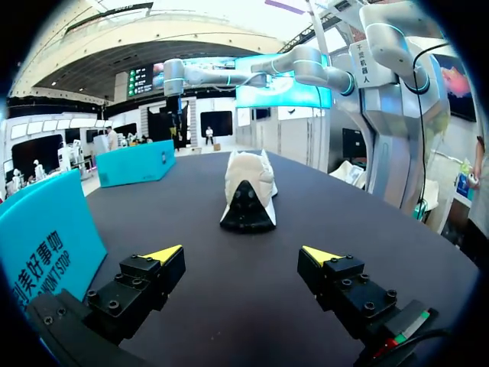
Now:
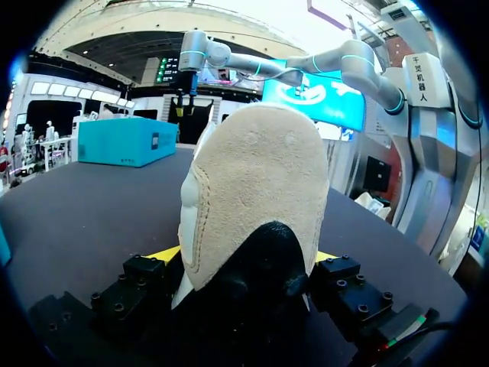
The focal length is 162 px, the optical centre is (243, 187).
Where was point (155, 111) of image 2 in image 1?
[134, 124]
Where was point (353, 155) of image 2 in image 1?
[329, 130]
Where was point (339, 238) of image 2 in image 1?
[299, 194]
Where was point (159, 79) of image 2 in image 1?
[131, 92]
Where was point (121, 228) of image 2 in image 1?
[180, 211]
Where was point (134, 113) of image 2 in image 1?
[115, 131]
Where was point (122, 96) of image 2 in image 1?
[99, 117]
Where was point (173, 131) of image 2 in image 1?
[171, 146]
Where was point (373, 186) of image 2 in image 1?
[353, 154]
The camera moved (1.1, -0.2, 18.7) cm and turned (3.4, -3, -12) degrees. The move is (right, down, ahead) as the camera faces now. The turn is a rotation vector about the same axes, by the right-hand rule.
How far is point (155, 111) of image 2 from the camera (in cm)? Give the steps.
Match in image 1: (134, 124)
Lens distortion: too large to triangulate
Depth: about 469.9 cm
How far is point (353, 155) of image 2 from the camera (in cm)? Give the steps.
Match in image 1: (329, 130)
Lens distortion: too large to triangulate
Depth: about 155.3 cm
